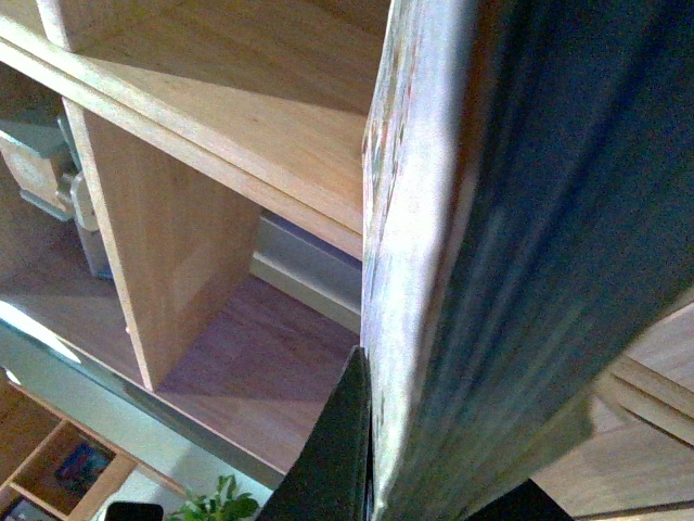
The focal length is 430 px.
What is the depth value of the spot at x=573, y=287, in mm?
~65 millimeters
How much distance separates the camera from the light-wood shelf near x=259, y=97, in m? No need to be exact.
~0.26 meters
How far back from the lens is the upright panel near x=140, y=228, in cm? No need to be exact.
~40 centimeters
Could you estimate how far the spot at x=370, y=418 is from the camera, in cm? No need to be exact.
~9 centimeters
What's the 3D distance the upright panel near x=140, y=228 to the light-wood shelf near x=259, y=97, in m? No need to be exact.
~0.21 meters
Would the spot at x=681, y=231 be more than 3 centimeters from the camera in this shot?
Yep
